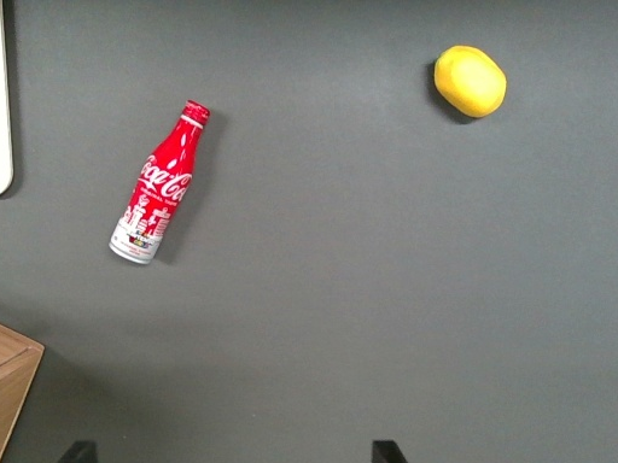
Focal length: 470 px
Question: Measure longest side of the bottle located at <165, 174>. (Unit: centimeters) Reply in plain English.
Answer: The maximum extent of the bottle located at <165, 174> is roughly 18.3 centimeters.

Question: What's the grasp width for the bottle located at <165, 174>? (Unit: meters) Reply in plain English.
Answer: The bottle located at <165, 174> is roughly 0.051 meters across.

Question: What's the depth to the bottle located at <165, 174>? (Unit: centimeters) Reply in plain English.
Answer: The bottle located at <165, 174> sits 49.4 centimeters from the camera.

